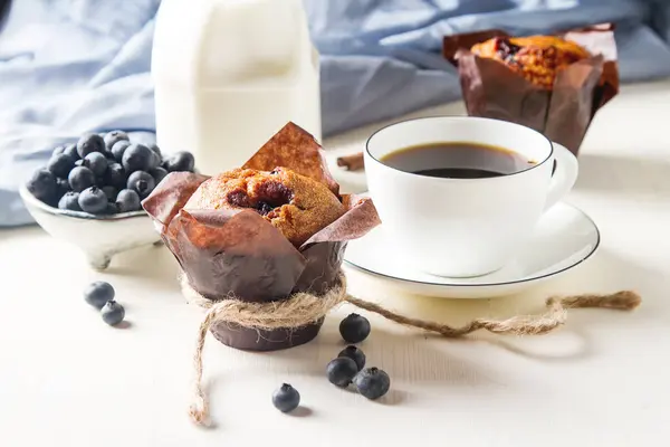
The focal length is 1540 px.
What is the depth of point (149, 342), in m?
0.77
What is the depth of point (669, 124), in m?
1.07
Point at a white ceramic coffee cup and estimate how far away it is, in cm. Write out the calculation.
Location: (463, 203)
Endpoints: (376, 206), (573, 183)
Apparent size = √((573 − 376)² + (206 − 183)²) = 198 px
True size ≈ 10.1 cm
Distance = focal length × true size / apparent size = 1540 × 10.1 / 198 = 78.6 cm
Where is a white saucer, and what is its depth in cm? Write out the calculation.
Location: (518, 275)
Endpoints: (351, 266), (596, 246)
Apparent size = √((596 − 351)² + (266 − 246)²) = 246 px
True size ≈ 13.1 cm
Distance = focal length × true size / apparent size = 1540 × 13.1 / 246 = 82.0 cm
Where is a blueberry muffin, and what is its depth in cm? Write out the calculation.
Location: (273, 200)
Endpoints: (199, 187), (343, 212)
Apparent size = √((343 − 199)² + (212 − 187)²) = 146 px
True size ≈ 7.2 cm
Distance = focal length × true size / apparent size = 1540 × 7.2 / 146 = 75.9 cm
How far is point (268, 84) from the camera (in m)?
0.91
